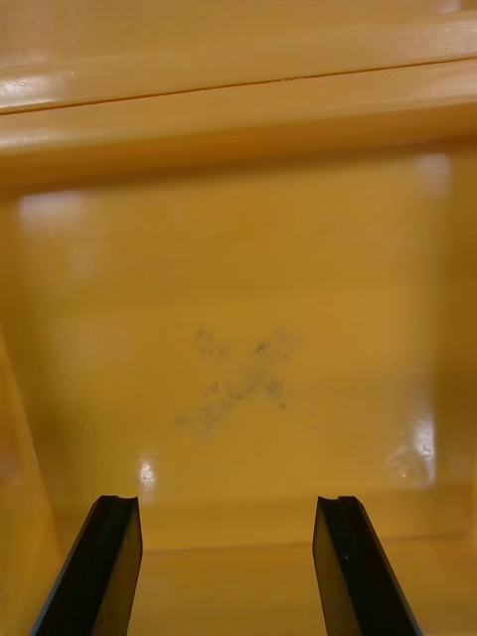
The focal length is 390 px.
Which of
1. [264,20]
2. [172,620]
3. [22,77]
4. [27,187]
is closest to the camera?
[22,77]

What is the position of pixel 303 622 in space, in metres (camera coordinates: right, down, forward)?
(0.045, 0.186, 0.236)

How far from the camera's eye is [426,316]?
0.770 feet

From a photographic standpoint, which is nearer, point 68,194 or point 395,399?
point 68,194

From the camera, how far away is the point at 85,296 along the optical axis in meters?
0.236

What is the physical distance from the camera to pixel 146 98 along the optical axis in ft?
0.483

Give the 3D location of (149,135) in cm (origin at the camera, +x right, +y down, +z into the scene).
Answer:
(-3.1, -7.1, 15.2)

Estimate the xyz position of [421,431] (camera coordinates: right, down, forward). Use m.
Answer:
(0.126, 0.075, 0.256)

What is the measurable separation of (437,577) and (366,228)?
0.231m

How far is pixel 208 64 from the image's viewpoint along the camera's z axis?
0.143m

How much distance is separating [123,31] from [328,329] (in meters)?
0.194

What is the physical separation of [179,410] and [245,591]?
0.129 metres

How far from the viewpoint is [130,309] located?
237 millimetres

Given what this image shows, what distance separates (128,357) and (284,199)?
134 millimetres

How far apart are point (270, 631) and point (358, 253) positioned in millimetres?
231

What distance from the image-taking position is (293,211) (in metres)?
0.220

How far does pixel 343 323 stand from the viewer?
0.237 m

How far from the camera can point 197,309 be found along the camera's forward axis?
236mm

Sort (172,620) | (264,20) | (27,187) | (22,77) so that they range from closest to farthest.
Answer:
(22,77), (264,20), (27,187), (172,620)

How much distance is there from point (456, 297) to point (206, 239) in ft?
0.498

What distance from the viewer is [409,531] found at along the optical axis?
279 mm

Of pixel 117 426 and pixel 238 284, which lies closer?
pixel 238 284
